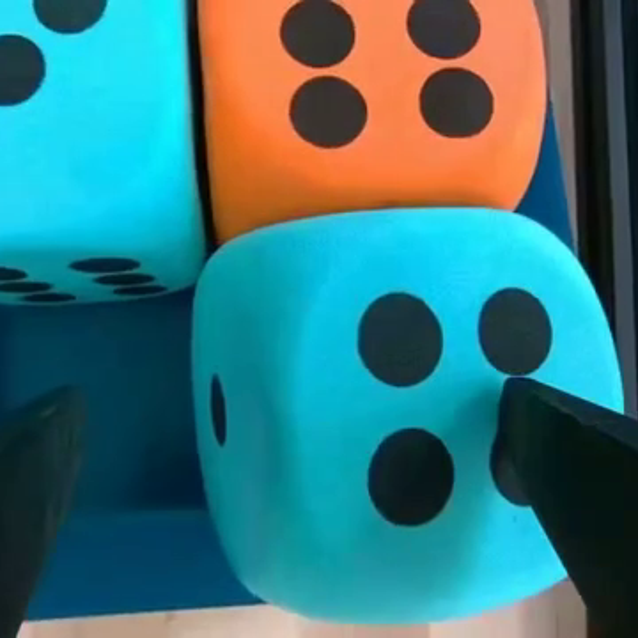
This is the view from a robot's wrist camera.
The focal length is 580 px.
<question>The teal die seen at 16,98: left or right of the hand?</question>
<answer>Left!</answer>
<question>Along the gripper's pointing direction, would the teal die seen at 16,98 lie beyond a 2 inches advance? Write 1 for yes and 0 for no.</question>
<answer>0</answer>
